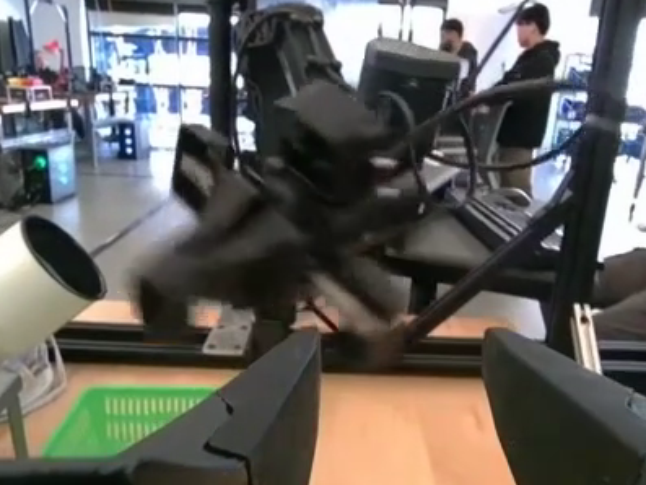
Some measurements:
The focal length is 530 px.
**What's the distance from my viewpoint to the point at (135, 339)?**
0.69 meters.

**Tell me the distance from the viewpoint to the point at (78, 62).**
5.08 meters.

**Could you estimate how far the point at (432, 358) is from the camera?**
0.66 meters.

**What's the straight distance from the point at (145, 2) over to the point at (124, 59)?**
0.56 meters.

**Determine whether the point at (124, 59) is located at a distance greater than 4 meters from the camera. Return a boolean.**
True

**When you look at this picture and think about how far things are from the camera, which would you say is nearer, the point at (7, 163) or the point at (436, 274)?**
The point at (436, 274).

**Could you estimate how far the point at (145, 2) is from the camera?**
5.07 meters.

